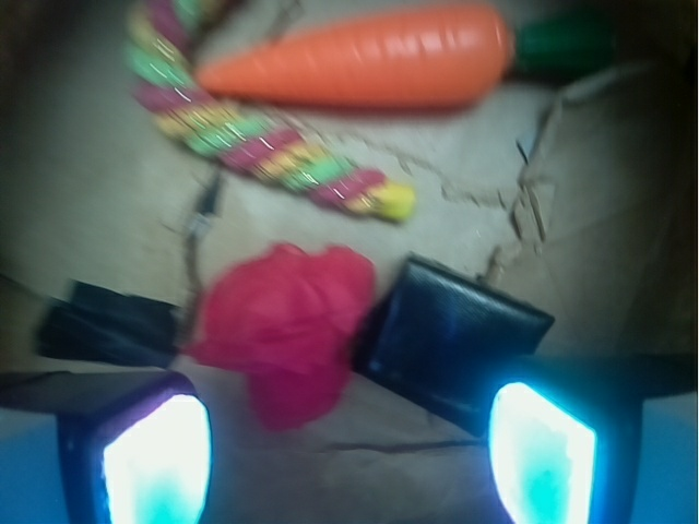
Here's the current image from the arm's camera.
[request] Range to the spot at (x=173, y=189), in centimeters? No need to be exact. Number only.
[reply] 12
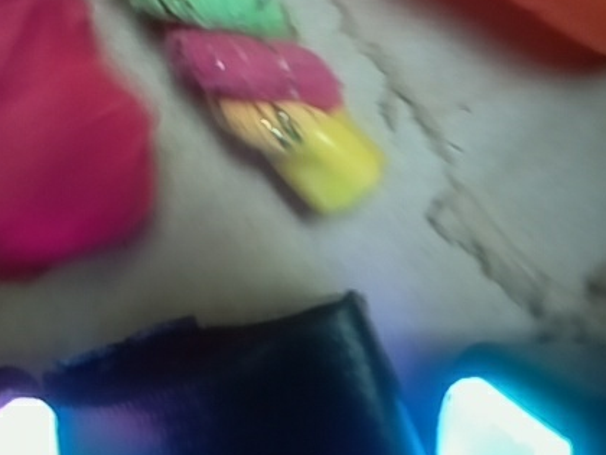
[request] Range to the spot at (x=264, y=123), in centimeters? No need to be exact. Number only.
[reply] 6
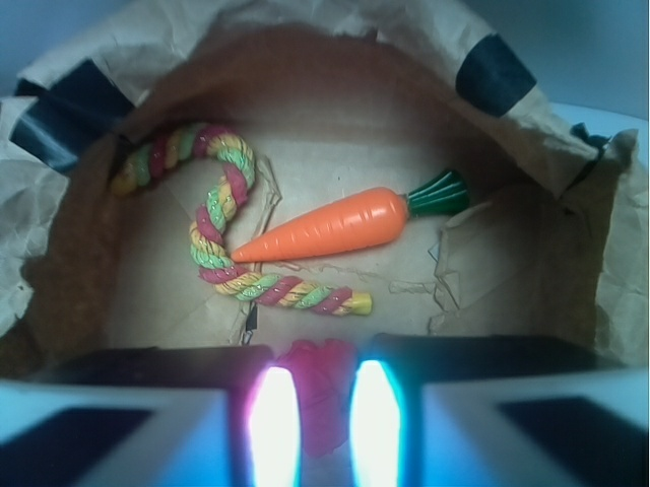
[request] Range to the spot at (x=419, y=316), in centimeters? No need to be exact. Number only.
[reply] 19
